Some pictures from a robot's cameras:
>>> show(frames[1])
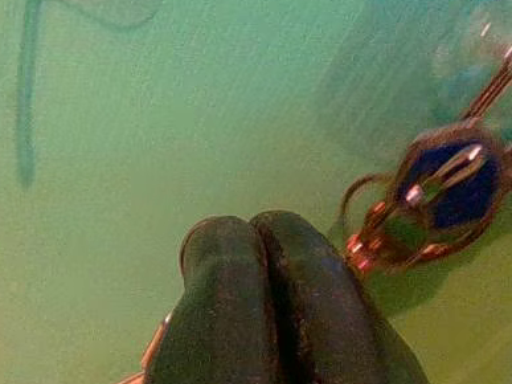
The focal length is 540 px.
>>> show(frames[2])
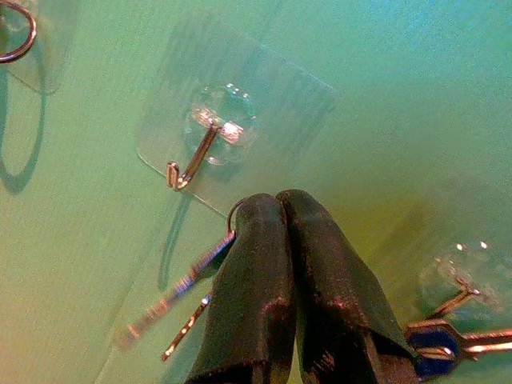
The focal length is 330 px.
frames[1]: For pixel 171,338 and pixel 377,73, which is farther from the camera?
Pixel 377,73.

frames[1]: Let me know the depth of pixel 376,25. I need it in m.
0.105 m.

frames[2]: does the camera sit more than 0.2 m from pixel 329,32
No.

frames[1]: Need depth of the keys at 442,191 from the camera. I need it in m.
0.107 m.

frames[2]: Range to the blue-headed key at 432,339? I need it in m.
0.106 m.

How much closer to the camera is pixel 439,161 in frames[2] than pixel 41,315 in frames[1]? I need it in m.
0.058 m.

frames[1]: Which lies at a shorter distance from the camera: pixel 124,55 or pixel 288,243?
Pixel 288,243.

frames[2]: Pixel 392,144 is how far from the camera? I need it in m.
0.099 m.

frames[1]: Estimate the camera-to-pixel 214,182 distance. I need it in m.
0.125 m.

